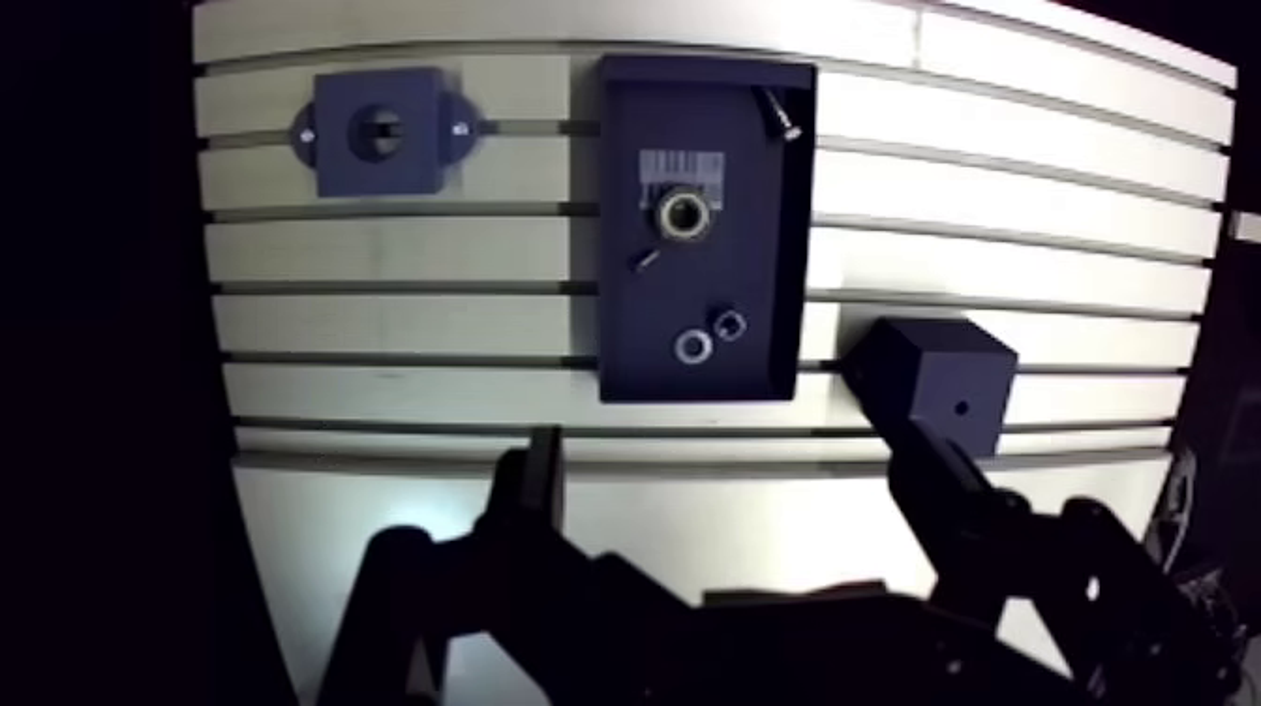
Query: I'd like to know the width of the tray at pixel (629, 357). (in mm) A rough figure will do.
Result: 126 mm
Query: What's the depth to the block at pixel (937, 385)? (in mm) A rough figure will do.
Result: 405 mm
Query: Estimate the true distance between the table at pixel (1051, 205) and the housing at pixel (383, 134). (in mm) A rough figure will do.
Result: 459 mm
Query: Please give distance of the screw at pixel (787, 124) from the tray at pixel (629, 357). (in mm) A rough figure will do.
Result: 176 mm
Query: Quick check: how far is the block at pixel (937, 385) from the bearing at pixel (682, 213)? (in mm) A rough figure will do.
Result: 189 mm
